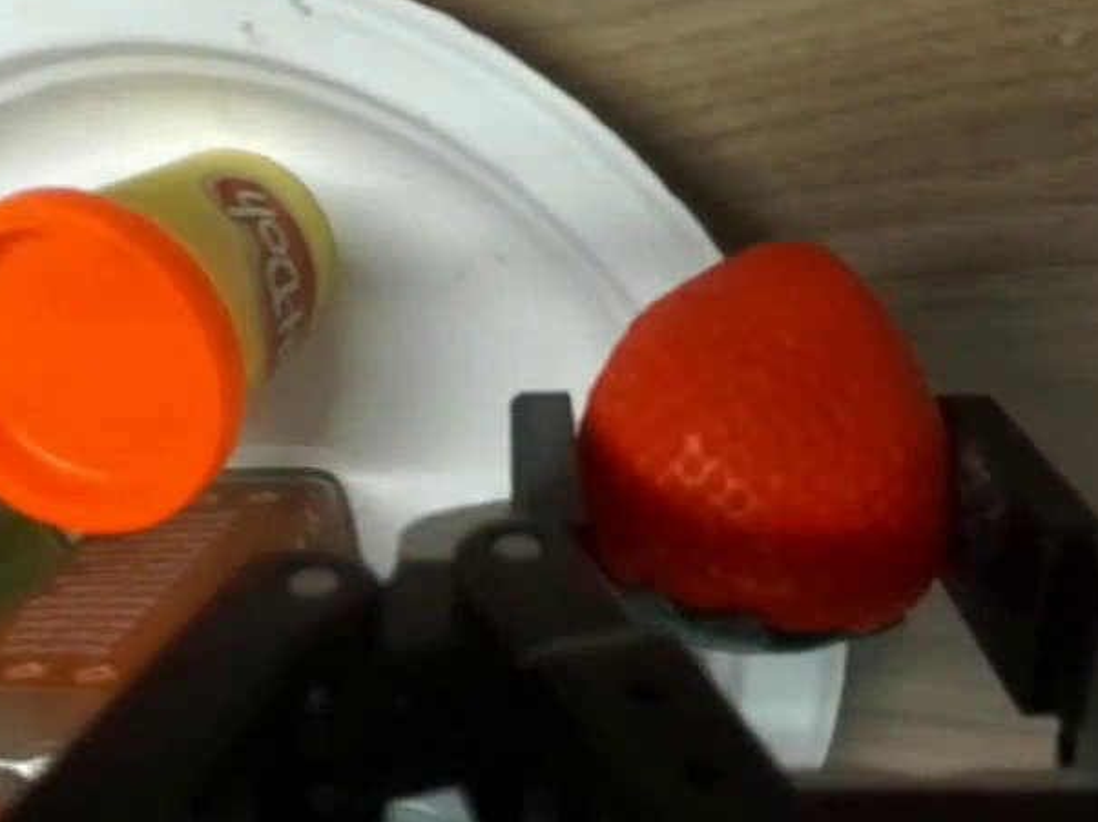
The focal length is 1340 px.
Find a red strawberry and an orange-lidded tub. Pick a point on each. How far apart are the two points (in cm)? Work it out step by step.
Red strawberry: pixel (774, 416), depth ≈ 14.7 cm
Orange-lidded tub: pixel (81, 354), depth ≈ 19.1 cm
Offset across the image ≈ 9.0 cm
Depth offset = 19.1 − 14.7 = 4.4 cm
Straight-line distance = √(offset across the image² + depth offset²) = √(9.0² + 4.4²) = 10.0 cm
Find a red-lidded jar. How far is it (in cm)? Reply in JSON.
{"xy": [126, 598], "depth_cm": 20.6}
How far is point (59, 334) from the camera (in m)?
0.191
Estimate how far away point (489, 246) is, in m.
0.224
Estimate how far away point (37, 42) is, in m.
0.213
